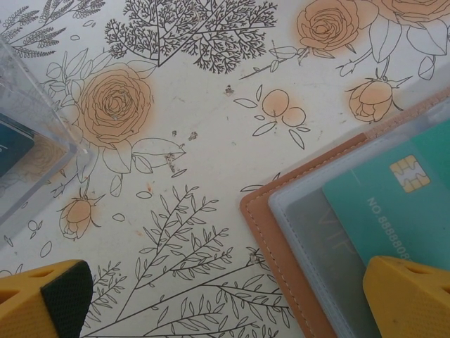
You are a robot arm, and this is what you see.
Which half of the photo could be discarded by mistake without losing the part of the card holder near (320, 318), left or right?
left
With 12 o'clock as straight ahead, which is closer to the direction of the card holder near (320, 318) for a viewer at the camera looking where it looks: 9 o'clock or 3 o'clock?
3 o'clock
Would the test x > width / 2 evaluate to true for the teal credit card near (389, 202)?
yes
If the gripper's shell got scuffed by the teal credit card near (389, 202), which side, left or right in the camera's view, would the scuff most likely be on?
right
